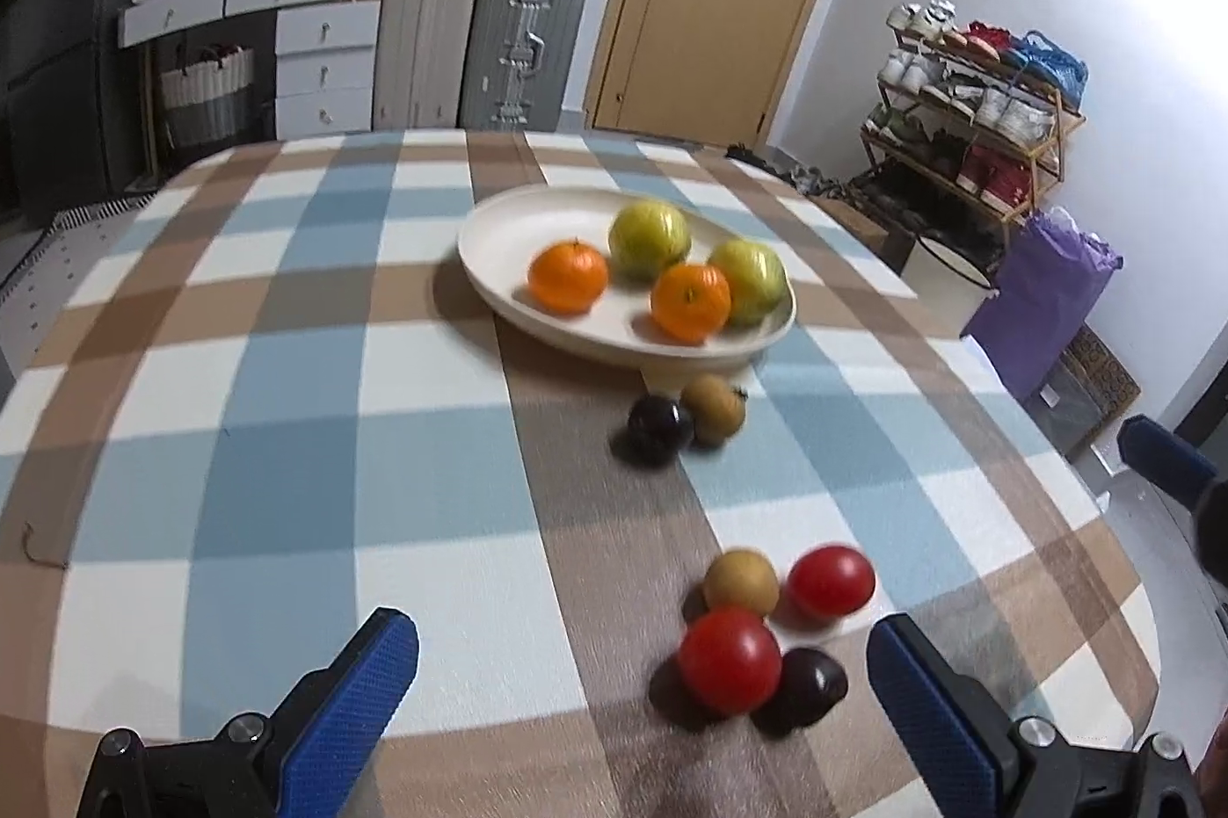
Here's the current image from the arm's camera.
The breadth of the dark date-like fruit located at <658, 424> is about 3.2 centimeters.
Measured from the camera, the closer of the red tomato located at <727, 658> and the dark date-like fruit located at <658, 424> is the red tomato.
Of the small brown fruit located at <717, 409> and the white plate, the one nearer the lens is the small brown fruit.
